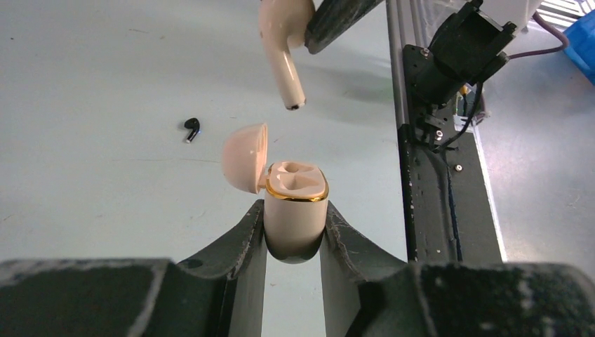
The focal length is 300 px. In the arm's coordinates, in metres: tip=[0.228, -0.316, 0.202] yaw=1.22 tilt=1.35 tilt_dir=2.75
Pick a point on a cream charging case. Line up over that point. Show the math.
Cream charging case: pixel (294, 184)
Going straight down, the gripper lands at: (296, 207)
Error right in the image: about -0.008 m
Error up in the image: about -0.007 m (measured in the arm's xy plane; from this camera angle, the point appears above the landing spot)
Image right, in the arm's axes = (cos(yaw), sin(yaw)) = (cos(1.22), sin(1.22)) = (0.344, 0.939)
Image up, in the arm's axes = (-sin(yaw), cos(yaw)) = (-0.939, 0.344)
Move = error right * image right + error up * image up = -0.008 * (0.344, 0.939) + (-0.007) * (-0.939, 0.344) = (0.004, -0.010) m
New position = tip + move = (0.228, -0.316) + (0.004, -0.010) = (0.232, -0.326) m
Length of the move = sqrt(0.004^2 + (-0.010)^2) = 0.011 m
Lined up before moving (within 0.02 m)? 0.011 < 0.02, so yes
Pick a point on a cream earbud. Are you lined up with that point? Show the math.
Cream earbud: pixel (283, 14)
Going straight down, the gripper lands at: (296, 207)
Error right in the image: about -0.019 m
Error up in the image: about 0.014 m
Image right, in the arm's axes = (cos(yaw), sin(yaw)) = (cos(1.22), sin(1.22)) = (0.344, 0.939)
Image up, in the arm's axes = (-sin(yaw), cos(yaw)) = (-0.939, 0.344)
Move = error right * image right + error up * image up = -0.019 * (0.344, 0.939) + 0.014 * (-0.939, 0.344) = (-0.020, -0.013) m
New position = tip + move = (0.228, -0.316) + (-0.020, -0.013) = (0.208, -0.329) m
Length of the move = sqrt((-0.020)^2 + (-0.013)^2) = 0.024 m
Lined up (within 0.02 m)? 0.024 >= 0.02, so no
